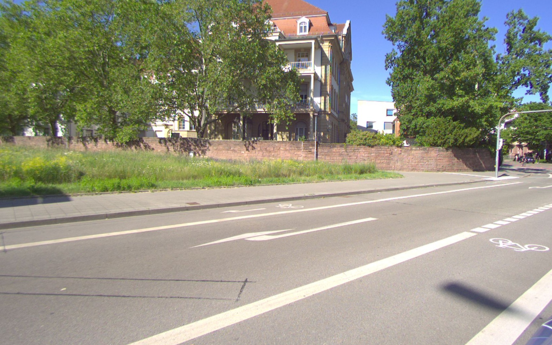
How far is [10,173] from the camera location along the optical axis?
1065 cm

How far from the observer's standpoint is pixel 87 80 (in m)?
37.0

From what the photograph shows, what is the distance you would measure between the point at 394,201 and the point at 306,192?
3141 millimetres

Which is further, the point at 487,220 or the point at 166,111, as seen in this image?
the point at 166,111

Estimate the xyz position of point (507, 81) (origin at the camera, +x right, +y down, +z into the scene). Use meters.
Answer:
(22.46, -8.46, 31.88)

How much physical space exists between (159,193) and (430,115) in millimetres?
30644

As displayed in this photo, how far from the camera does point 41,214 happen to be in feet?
25.2

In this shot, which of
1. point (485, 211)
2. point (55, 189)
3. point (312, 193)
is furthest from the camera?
point (312, 193)

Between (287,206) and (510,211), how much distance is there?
21.3 feet

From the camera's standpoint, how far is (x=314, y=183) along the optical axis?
15952 mm

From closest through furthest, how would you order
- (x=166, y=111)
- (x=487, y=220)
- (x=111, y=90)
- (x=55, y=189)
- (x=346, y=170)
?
1. (x=487, y=220)
2. (x=55, y=189)
3. (x=346, y=170)
4. (x=111, y=90)
5. (x=166, y=111)

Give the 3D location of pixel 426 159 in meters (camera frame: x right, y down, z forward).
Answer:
(14.00, -1.14, 31.05)

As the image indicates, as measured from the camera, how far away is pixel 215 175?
584 inches

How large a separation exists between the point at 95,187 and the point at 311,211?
6.88 meters

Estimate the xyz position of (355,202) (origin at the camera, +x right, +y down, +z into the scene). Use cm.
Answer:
(268, 96, 1141)

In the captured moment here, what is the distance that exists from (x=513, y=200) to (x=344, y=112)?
136 feet

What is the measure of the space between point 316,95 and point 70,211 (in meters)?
36.8

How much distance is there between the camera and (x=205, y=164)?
18.5 metres

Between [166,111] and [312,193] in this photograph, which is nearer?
[312,193]

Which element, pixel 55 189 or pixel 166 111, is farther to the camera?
pixel 166 111

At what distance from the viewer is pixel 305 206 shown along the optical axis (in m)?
10.4

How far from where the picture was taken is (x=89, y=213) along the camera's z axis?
7976 millimetres

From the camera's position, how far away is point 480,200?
39.7ft
